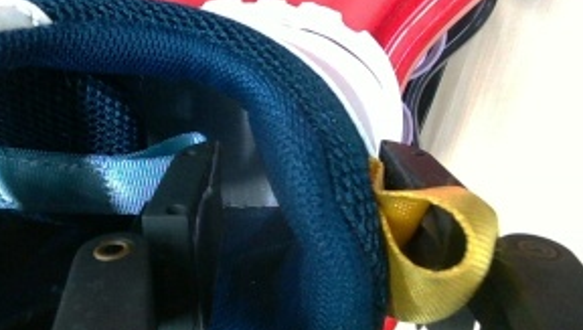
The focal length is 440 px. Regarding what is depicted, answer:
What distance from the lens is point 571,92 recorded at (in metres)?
0.418

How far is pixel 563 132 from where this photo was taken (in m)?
0.425

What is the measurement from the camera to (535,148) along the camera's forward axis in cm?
43.4

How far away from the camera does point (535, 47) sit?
1.377 ft

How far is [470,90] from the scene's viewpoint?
0.441 metres

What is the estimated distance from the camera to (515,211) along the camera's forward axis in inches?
17.61

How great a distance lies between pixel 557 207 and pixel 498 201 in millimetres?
50

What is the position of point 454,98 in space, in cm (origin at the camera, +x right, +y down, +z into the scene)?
(16.0, -6.7, 44.6)

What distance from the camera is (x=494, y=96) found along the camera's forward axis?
436mm

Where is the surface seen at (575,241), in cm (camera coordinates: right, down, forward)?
(26.7, 7.2, 43.7)

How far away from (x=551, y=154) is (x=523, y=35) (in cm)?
11.5

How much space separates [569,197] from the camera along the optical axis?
0.432 m

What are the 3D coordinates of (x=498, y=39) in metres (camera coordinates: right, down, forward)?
(0.195, -0.119, 0.427)

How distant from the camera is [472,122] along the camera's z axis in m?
0.445
